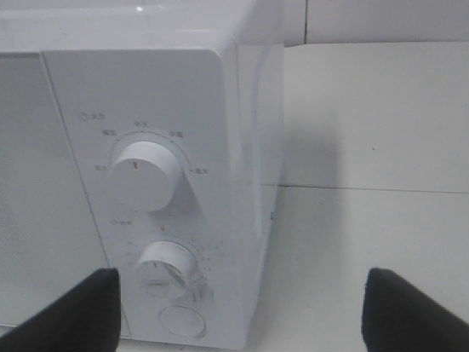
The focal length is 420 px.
How much should the claw move across and up or down to aim at the microwave at (127, 123) (millimeters)? Tell me briefly. Answer: Approximately 61 mm to the left and 22 mm up.
Along the direction of approach, how far does the microwave at (127, 123) lie ahead of the tips (millimeters)? Tell me briefly. Answer: Still 131 mm.
